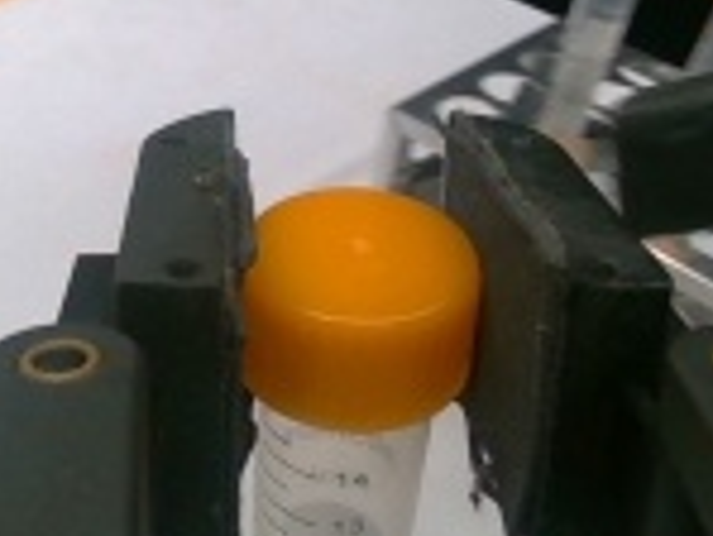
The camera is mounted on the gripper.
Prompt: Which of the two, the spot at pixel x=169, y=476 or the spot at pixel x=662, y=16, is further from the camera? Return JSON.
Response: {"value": "spot at pixel x=662, y=16"}

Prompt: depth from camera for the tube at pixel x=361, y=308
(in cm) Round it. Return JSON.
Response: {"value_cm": 9}

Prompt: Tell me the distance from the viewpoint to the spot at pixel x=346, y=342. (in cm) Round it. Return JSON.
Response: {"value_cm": 9}

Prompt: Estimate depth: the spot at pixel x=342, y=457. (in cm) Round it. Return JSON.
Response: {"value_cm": 9}

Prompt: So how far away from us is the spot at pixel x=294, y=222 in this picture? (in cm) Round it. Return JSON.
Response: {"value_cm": 10}

